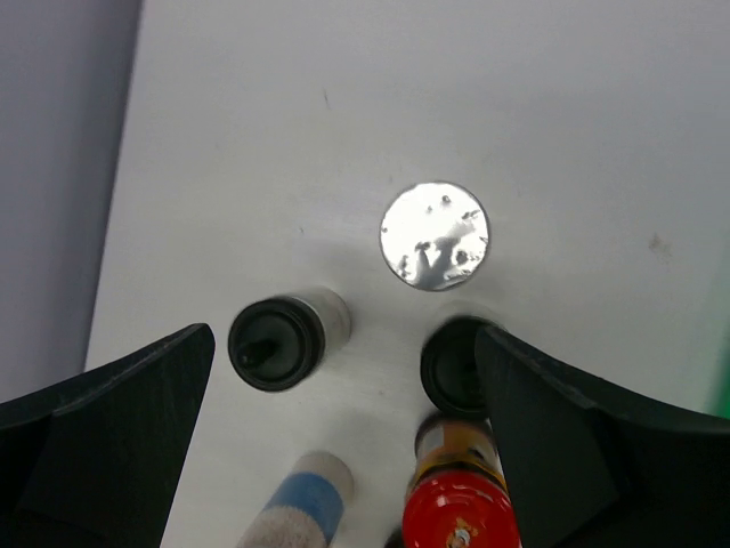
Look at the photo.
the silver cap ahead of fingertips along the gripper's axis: 0.081 m.
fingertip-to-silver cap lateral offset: Right: 0.043 m.
